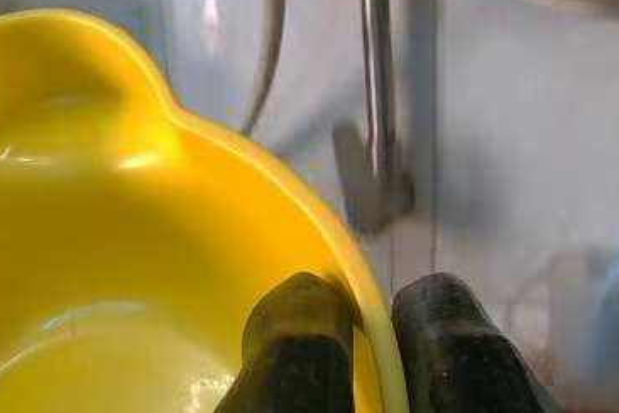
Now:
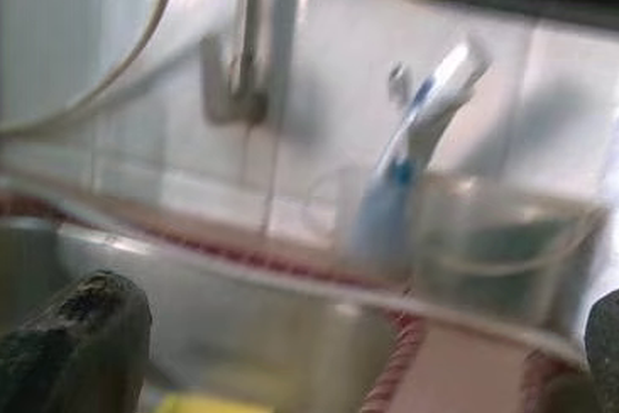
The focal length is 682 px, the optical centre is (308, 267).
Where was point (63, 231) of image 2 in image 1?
hidden
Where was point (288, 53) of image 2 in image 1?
[433, 117]
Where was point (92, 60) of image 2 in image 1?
hidden
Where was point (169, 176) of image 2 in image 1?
hidden
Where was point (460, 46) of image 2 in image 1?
out of view
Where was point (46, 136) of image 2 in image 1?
hidden
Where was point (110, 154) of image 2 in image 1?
hidden
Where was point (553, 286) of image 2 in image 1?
out of view
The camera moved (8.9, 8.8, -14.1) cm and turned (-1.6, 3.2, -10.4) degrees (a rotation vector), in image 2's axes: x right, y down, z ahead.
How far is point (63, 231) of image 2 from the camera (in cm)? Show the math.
Match in image 1: hidden, so can't triangulate
Depth ≈ 59.1 cm
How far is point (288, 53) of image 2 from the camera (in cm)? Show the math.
Match in image 1: (433, 117)
Lens distortion: small
Without the rotation = (433, 117) rotated by (1.6, -3.2, 10.4) degrees = (421, 120)
Shift in x = 421 − 288 = 133 px
Pixels from centre = 421 − 308 = 113 px
Depth = (focal length × move right − pixels from centre × move ahead) / shift = (682 × 8.9 − 113 × (-14.1)) / 133 = (6069.8 − (-1593.3)) / 133 = 7663.1 / 133 = 57.6 cm
